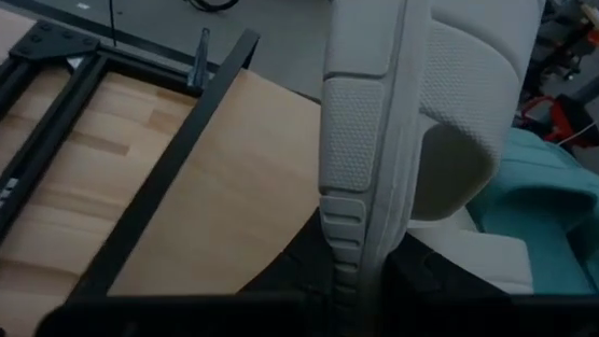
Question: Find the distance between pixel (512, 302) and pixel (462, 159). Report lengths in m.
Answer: 0.063 metres.

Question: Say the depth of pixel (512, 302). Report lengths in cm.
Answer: 3.4 centimetres.

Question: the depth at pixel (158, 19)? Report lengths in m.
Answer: 1.797 metres.

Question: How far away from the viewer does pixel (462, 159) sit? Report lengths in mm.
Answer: 91 millimetres.

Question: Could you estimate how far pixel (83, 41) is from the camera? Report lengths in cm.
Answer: 39.9 centimetres.

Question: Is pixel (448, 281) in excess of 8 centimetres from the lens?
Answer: No.

